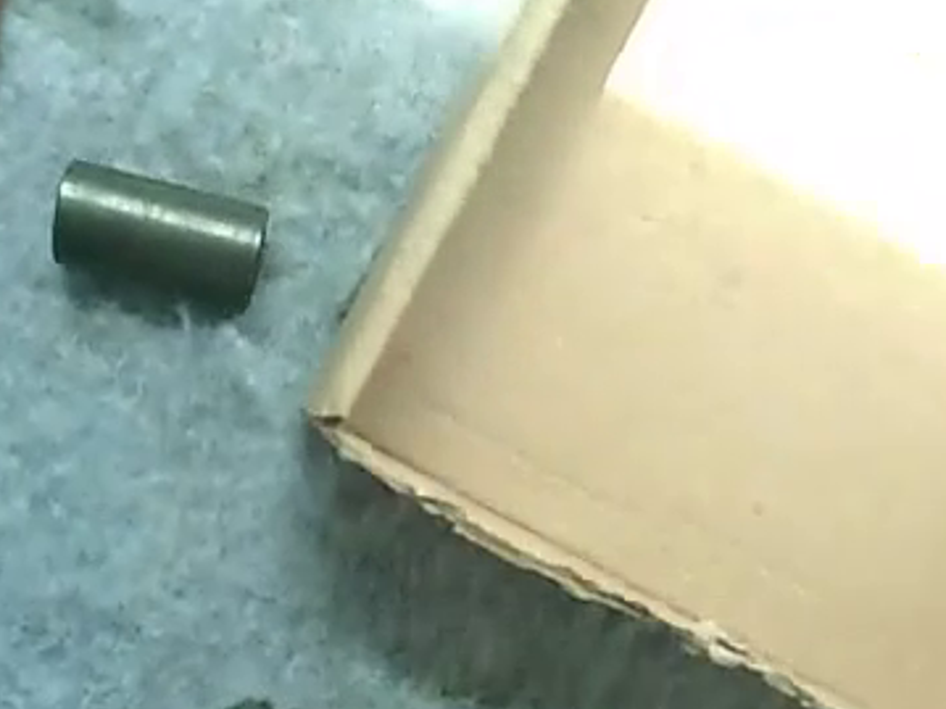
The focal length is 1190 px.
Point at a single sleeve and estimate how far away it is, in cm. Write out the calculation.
Location: (162, 238)
Endpoints: (54, 217), (258, 270)
Span in pixels = √((258 - 54)² + (270 - 217)²) = 211 px
True span ≈ 3.4 cm
Depth = focal length · true span / span in pixels = 1190 · 3.4 / 211 = 19.2 cm
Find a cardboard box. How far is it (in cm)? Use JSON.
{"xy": [752, 412], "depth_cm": 22.4}
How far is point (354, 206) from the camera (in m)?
0.213
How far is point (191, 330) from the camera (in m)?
0.211
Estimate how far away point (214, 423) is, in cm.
21.2
